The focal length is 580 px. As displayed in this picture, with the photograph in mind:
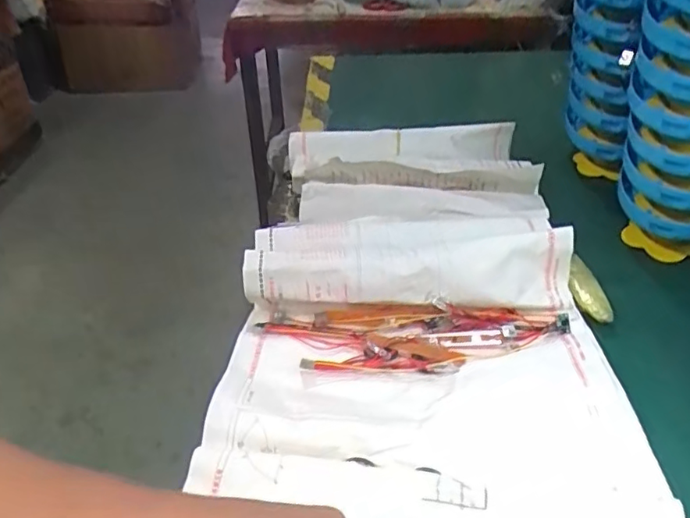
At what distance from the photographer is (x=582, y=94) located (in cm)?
75.2

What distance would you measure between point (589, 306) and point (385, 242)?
0.189 m

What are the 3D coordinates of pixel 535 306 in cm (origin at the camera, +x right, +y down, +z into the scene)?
(16.6, 4.2, 50.7)

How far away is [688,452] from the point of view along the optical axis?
0.442 m

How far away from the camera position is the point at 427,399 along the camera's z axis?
16.60 inches

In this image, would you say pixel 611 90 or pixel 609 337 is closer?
pixel 609 337

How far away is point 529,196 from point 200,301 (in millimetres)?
1632

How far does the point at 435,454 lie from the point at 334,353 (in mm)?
130

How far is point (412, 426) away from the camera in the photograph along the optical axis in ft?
1.310

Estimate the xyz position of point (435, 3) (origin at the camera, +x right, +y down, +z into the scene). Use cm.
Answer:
(20.1, -56.4, 127.9)

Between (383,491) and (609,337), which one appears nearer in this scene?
(383,491)

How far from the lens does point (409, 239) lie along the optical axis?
521 mm

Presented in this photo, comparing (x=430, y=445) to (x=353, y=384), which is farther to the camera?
(x=353, y=384)

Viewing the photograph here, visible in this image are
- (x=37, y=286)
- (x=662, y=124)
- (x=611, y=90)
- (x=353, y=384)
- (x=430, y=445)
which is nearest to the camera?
(x=430, y=445)

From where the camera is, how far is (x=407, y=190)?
63.6 centimetres

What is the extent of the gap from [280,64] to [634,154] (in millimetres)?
1684

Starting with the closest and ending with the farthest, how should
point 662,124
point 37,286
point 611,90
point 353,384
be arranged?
point 353,384, point 662,124, point 611,90, point 37,286

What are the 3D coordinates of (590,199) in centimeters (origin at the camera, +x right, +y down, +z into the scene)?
(27.8, -6.8, 65.7)

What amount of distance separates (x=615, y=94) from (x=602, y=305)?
0.295 metres

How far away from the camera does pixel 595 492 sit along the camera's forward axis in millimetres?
337

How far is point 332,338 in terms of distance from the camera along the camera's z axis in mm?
488

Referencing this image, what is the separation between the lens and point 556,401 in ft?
1.318

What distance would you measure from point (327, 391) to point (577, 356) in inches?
7.68
